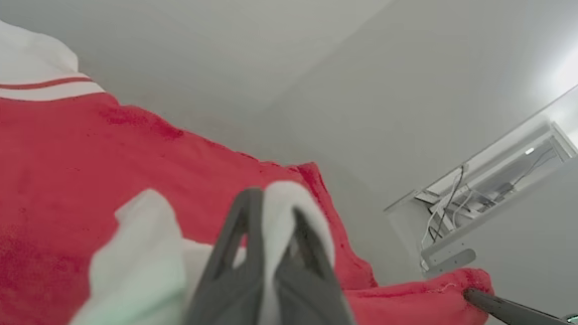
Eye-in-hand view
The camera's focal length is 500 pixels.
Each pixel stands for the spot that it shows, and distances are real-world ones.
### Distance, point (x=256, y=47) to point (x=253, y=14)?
5.9cm

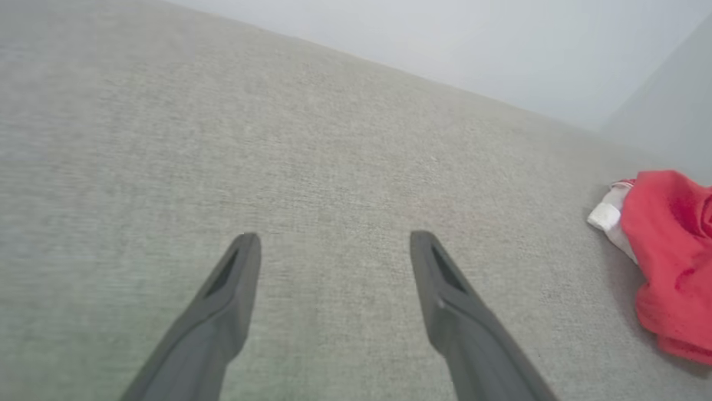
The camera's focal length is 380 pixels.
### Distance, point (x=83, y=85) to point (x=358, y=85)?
19.9cm

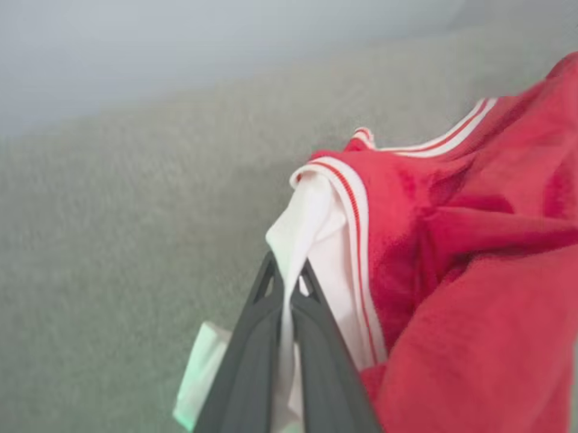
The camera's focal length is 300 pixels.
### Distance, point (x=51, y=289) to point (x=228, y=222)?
10.6cm

